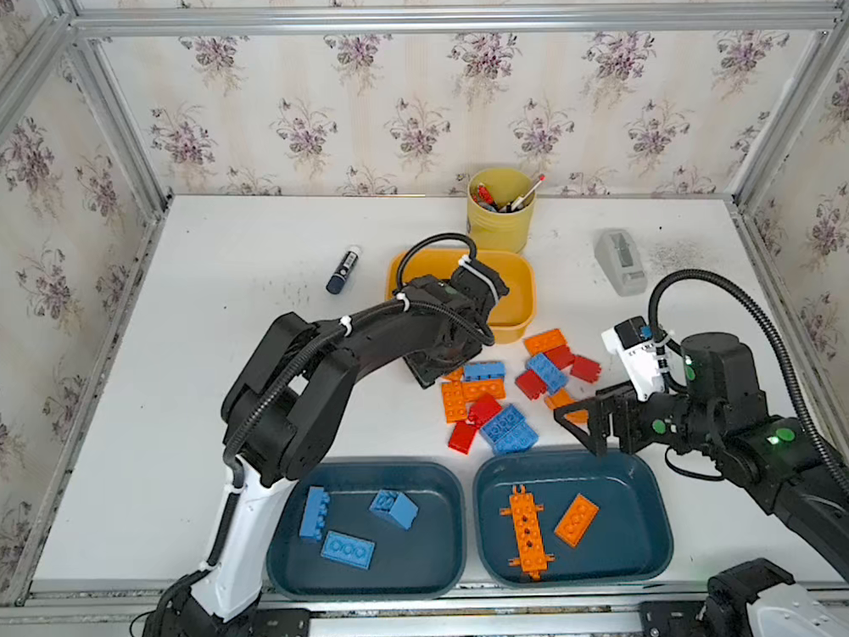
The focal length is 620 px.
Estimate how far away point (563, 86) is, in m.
1.11
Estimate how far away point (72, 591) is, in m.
0.80
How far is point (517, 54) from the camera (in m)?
1.07
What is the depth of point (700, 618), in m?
0.75
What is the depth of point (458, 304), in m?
0.72
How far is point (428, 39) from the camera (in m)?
1.04
